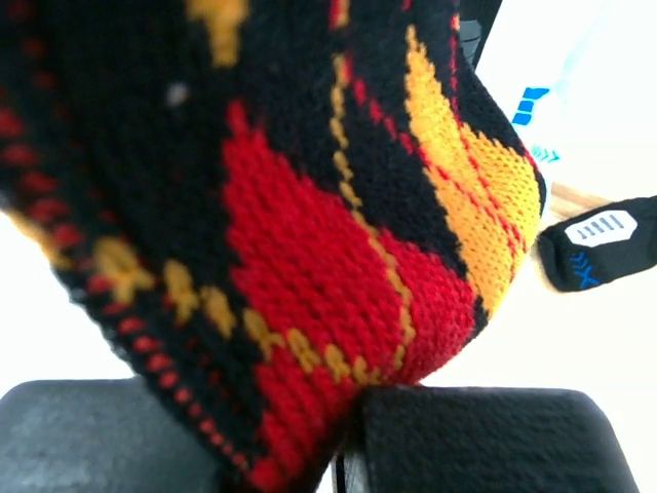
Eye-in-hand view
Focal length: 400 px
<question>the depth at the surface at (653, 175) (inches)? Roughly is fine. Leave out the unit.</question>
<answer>19</answer>
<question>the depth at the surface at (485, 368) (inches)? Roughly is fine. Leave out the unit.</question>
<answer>13</answer>
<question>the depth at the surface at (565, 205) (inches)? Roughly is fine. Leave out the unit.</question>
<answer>16</answer>
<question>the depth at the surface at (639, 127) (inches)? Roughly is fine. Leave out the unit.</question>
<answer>18</answer>
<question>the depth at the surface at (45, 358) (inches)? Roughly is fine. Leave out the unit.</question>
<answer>14</answer>
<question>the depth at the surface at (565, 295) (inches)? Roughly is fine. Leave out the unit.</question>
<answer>15</answer>
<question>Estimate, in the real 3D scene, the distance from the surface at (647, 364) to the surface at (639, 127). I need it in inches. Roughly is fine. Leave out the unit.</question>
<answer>11</answer>
